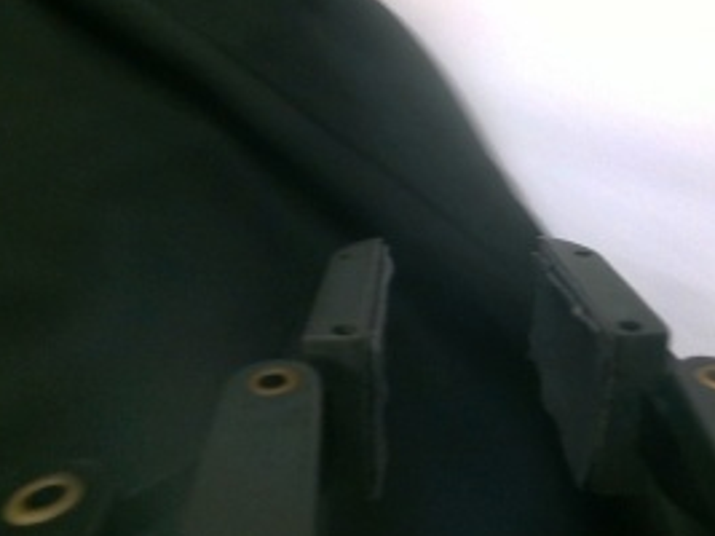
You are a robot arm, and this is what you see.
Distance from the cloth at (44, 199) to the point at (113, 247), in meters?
0.031 meters
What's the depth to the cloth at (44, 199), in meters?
0.183 meters
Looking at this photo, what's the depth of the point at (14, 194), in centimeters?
18.5 centimeters
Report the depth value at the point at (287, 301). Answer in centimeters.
15.6 centimeters
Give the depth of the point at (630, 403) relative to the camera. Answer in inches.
2.8 inches
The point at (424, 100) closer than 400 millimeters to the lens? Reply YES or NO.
YES
